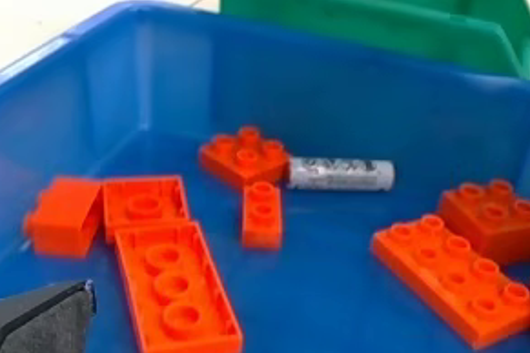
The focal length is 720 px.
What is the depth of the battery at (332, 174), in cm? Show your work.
Actual size: about 4.5 cm
Edge pixels: (289, 173), (394, 177)
Size in pixels = sqrt((394 - 289)^2 + (177 - 173)^2) = 105 px
Distance = focal length * actual size / size in pixels = 720 * 4.5 / 105 = 30.9 cm
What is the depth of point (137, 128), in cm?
32.2
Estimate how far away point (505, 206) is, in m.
0.276
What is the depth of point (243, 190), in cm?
28.9
